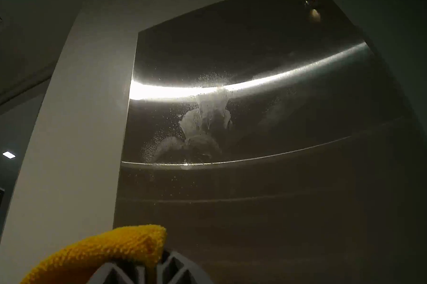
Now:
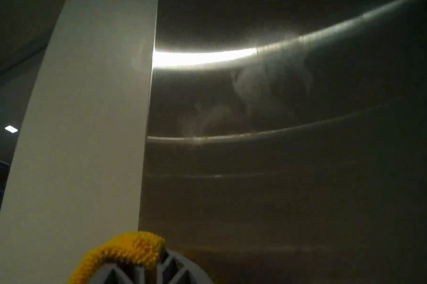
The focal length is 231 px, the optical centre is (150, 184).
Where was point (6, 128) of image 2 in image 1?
[4, 154]
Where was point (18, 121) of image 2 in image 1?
[17, 146]
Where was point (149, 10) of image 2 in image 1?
[131, 60]
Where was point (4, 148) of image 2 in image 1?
[0, 174]
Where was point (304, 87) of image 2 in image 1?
[223, 119]
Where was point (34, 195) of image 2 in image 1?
[37, 205]
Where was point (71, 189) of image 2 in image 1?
[67, 198]
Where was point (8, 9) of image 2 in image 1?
[10, 43]
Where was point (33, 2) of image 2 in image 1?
[34, 38]
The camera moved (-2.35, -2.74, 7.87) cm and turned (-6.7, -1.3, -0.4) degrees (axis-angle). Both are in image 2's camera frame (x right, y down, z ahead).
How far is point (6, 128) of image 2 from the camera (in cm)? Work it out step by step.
Match in image 1: (4, 154)
Lens distortion: too large to triangulate
Depth: about 278.3 cm
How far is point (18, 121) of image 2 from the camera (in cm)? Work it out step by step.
Match in image 1: (17, 146)
Lens distortion: too large to triangulate
Depth: about 262.2 cm
